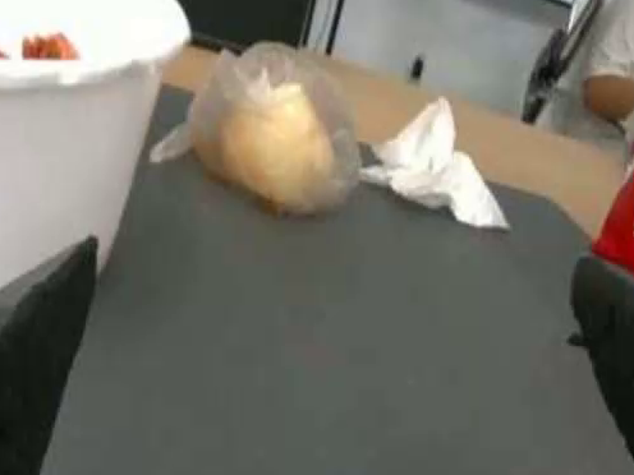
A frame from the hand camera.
1. Is it the point at [307, 460] or the point at [194, 5] that's closer to the camera?
The point at [307, 460].
2. Estimate how far the point at [194, 5] lies from the point at [15, 395] in the physical scene.
22.5 inches.
3. At what distance from the camera does the point at [15, 395] appear?
3.6 inches.
4. Is the camera more than 7 inches away from the point at [58, 316]? Reply YES or NO.
NO.
5. Give the depth of the point at [509, 8] relative to the camera.
144.5 inches.
